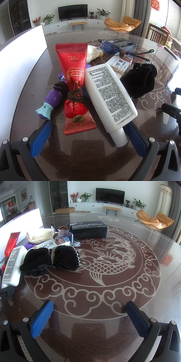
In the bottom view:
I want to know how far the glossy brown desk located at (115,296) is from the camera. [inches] 4.6 inches.
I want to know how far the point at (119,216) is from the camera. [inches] 79.8 inches.
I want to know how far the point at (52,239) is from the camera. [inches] 6.8 inches.
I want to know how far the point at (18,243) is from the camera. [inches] 9.2 inches.
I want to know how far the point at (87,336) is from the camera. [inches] 3.3 inches.
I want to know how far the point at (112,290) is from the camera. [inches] 4.9 inches.
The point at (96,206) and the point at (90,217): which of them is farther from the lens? The point at (96,206).
